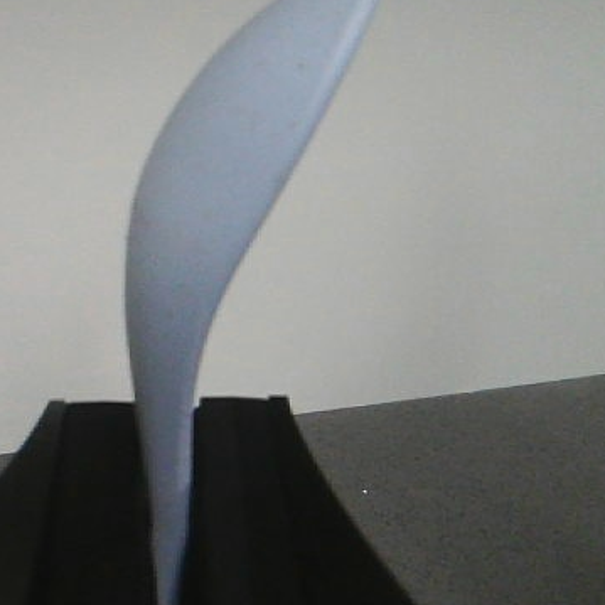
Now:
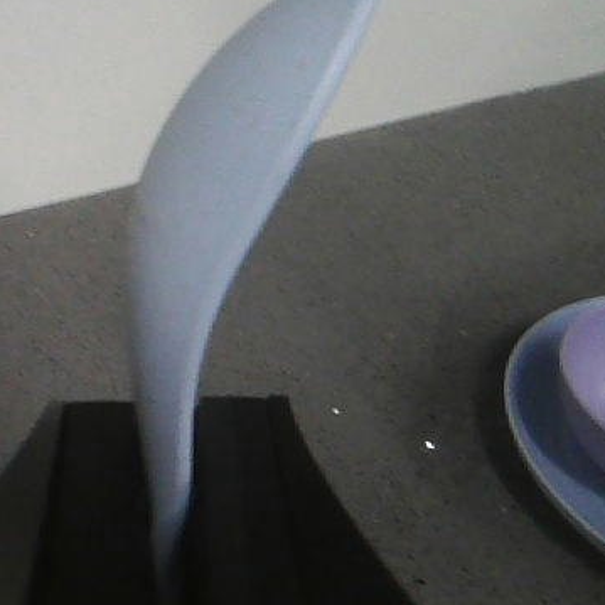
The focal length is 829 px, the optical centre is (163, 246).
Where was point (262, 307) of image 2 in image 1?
[466, 545]
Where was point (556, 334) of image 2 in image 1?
out of view
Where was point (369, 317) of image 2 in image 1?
[585, 570]
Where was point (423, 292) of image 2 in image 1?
out of view
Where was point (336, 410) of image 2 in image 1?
out of view
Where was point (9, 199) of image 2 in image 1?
hidden
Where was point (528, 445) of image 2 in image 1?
out of view
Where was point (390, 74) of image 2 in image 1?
[601, 332]
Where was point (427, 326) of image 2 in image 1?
out of view
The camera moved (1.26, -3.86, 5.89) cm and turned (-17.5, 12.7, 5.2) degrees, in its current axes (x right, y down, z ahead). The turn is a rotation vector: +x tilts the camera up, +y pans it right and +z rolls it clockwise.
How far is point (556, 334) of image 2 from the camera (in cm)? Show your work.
In image 1: out of view, so can't triangulate
Depth ≈ 49.7 cm
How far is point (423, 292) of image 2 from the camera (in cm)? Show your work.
In image 1: out of view, so can't triangulate
Depth ≈ 57.8 cm
